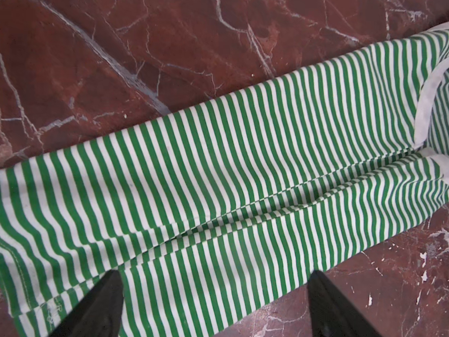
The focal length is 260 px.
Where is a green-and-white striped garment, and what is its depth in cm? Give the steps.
Position in the image: (233, 195)
Edges: (220, 97), (289, 291)
Size in pixels = sqrt((289 - 220)**2 + (291 - 97)**2) = 206 px
True size ~ 18.1 cm
Distance = focal length * true size / size in pixels = 260 * 18.1 / 206 = 22.8 cm
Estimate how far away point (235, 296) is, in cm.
22.7
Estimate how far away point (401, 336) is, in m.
0.30
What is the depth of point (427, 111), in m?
0.28
